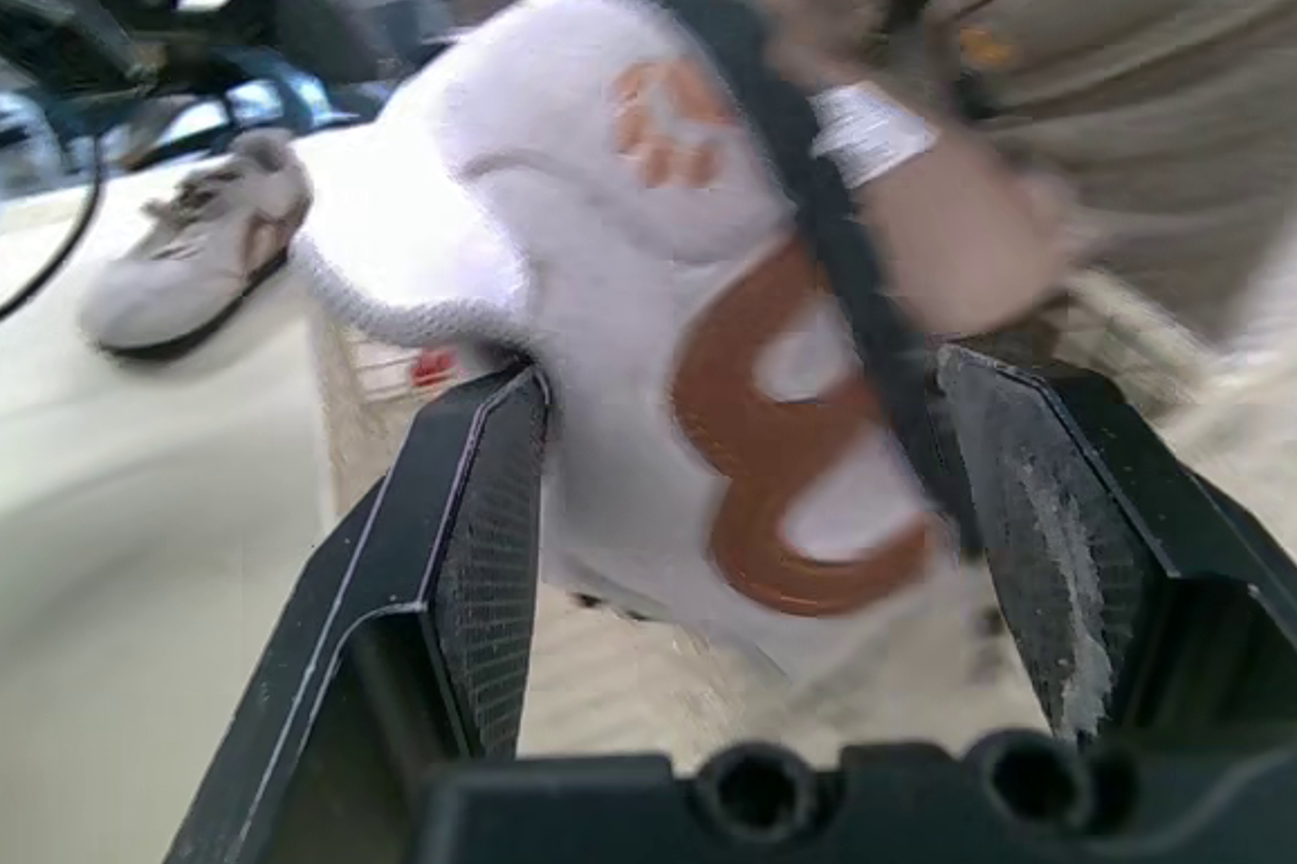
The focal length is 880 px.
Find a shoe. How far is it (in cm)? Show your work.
Position in the image: (227, 227)
Opposite edges: (102, 347), (293, 155)
Apparent size = √((293 − 102)² + (347 − 155)²) = 271 px
Real size ≈ 15.0 cm
Distance = focal length × real size ÷ apparent size = 880 × 15.0 ÷ 271 = 48.7 cm
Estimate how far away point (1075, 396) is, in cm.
7.7
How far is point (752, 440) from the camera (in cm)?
11.1
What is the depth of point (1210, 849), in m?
0.05
